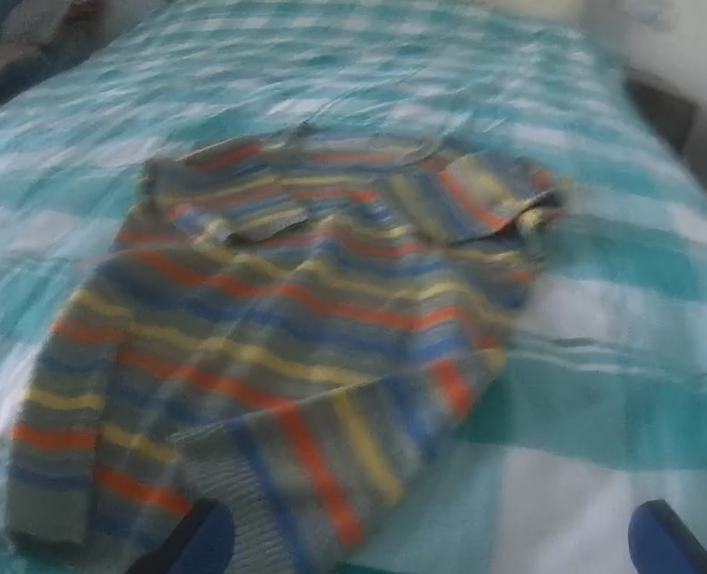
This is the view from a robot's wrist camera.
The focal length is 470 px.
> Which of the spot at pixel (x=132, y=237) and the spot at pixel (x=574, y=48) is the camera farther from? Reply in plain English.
It would be the spot at pixel (x=574, y=48).
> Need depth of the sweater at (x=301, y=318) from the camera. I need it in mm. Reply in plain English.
Its depth is about 294 mm.
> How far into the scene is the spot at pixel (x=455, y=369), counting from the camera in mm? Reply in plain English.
232 mm or so.
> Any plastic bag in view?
No
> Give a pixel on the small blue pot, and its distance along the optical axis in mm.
I can't tell, because I don't see any small blue pot.
